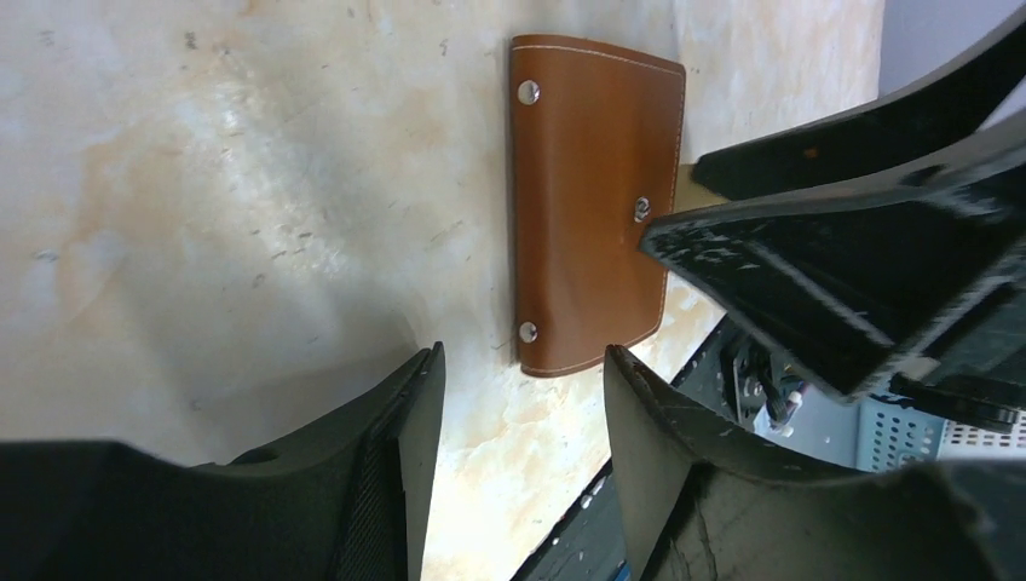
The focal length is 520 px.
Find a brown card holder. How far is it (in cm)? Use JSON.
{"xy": [597, 93], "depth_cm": 16.4}
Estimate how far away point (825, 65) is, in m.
0.363
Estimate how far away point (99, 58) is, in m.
0.090
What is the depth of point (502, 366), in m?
0.178
